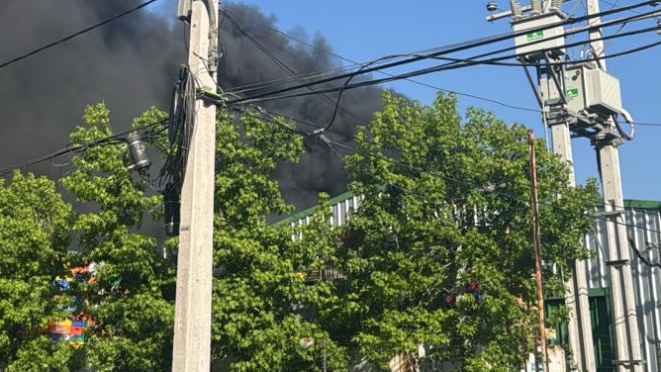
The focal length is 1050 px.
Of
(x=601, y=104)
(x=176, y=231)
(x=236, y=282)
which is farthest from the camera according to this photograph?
(x=601, y=104)

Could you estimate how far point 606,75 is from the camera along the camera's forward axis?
83.7ft

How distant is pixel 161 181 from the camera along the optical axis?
15324mm

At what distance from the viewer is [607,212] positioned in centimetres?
2453

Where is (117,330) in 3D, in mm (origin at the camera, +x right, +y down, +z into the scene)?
(-3785, 2571, 18406)

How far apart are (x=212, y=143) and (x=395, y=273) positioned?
775cm

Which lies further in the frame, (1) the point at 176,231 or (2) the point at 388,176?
(2) the point at 388,176

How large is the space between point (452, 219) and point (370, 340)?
2.97 m

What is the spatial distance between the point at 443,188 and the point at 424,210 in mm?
531

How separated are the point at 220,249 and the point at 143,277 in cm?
167

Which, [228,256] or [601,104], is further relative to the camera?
[601,104]

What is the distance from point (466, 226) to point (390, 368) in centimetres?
307

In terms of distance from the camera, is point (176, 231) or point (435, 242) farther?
point (435, 242)

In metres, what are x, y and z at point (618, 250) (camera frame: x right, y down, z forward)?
(6.60, 1.47, 24.81)

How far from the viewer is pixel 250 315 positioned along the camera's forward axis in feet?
57.9

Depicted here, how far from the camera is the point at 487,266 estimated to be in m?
19.1

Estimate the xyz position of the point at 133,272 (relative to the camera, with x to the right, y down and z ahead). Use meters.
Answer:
(-3.50, 1.54, 18.37)

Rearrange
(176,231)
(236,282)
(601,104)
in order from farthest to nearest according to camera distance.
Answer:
(601,104), (236,282), (176,231)

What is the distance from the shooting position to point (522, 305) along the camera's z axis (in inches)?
811

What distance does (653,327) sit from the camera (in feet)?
88.1

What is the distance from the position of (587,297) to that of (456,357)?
209 inches

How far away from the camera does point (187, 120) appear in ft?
38.7

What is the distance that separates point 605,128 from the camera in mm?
25415
